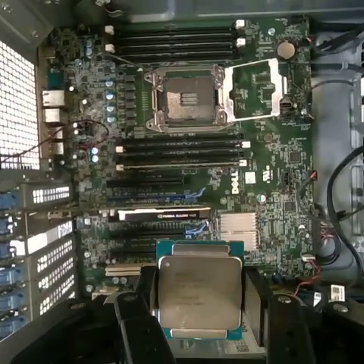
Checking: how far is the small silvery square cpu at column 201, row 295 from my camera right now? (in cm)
15.4 centimeters
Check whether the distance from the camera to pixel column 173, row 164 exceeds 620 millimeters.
No
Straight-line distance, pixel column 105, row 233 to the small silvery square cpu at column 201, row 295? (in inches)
9.0 inches
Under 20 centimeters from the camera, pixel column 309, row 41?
No
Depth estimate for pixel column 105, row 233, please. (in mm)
358 millimeters
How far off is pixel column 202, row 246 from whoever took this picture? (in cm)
15.8 centimeters
